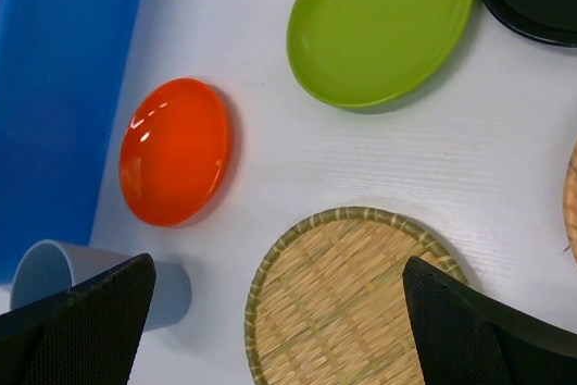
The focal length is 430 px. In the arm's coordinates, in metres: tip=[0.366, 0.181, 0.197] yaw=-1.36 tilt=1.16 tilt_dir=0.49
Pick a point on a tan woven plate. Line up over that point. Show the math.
Tan woven plate: at (334, 364)
Where the gripper would land: (423, 284)
Gap right in the picture ≈ -0.065 m
Gap up in the picture ≈ -0.057 m
Picture right, in the arm's axes = (cos(yaw), sin(yaw)) = (cos(-1.36), sin(-1.36)) = (0.209, -0.978)
Picture up, in the arm's axes = (-sin(yaw), cos(yaw)) = (0.978, 0.209)
Move = gap right × picture right + gap up × picture up = -0.065 × (0.209, -0.978) + (-0.057) × (0.978, 0.209) = (-0.069, 0.052) m
New position = tip + move = (0.366, 0.181) + (-0.069, 0.052) = (0.297, 0.233) m
Distance to move = √((-0.069)² + 0.052²) = 0.086 m
Lined up already (within 0.02 m)? 0.086 ≥ 0.02, so no
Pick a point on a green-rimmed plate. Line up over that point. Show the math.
Green-rimmed plate: at (377, 17)
Where the gripper would land: (423, 284)
Gap right in the picture ≈ -0.019 m
Gap up in the picture ≈ 0.208 m
Picture right, in the arm's axes = (cos(yaw), sin(yaw)) = (cos(-1.36), sin(-1.36)) = (0.209, -0.978)
Picture up, in the arm's axes = (-sin(yaw), cos(yaw)) = (0.978, 0.209)
Move = gap right × picture right + gap up × picture up = -0.019 × (0.209, -0.978) + 0.208 × (0.978, 0.209) = (0.199, 0.062) m
New position = tip + move = (0.366, 0.181) + (0.199, 0.062) = (0.565, 0.243) m
Distance to move = √(0.199² + 0.062²) = 0.208 m
Lined up already (within 0.02 m)? 0.208 ≥ 0.02, so no
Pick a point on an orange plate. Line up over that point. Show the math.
Orange plate: at (177, 143)
Where the gripper would land: (423, 284)
Gap right in the picture ≈ -0.236 m
Gap up in the picture ≈ 0.146 m
Picture right, in the arm's axes = (cos(yaw), sin(yaw)) = (cos(-1.36), sin(-1.36)) = (0.209, -0.978)
Picture up, in the arm's axes = (-sin(yaw), cos(yaw)) = (0.978, 0.209)
Move = gap right × picture right + gap up × picture up = -0.236 × (0.209, -0.978) + 0.146 × (0.978, 0.209) = (0.093, 0.261) m
New position = tip + move = (0.366, 0.181) + (0.093, 0.261) = (0.459, 0.442) m
Distance to move = √(0.093² + 0.261²) = 0.277 m
Lined up already (within 0.02 m)? 0.277 ≥ 0.02, so no
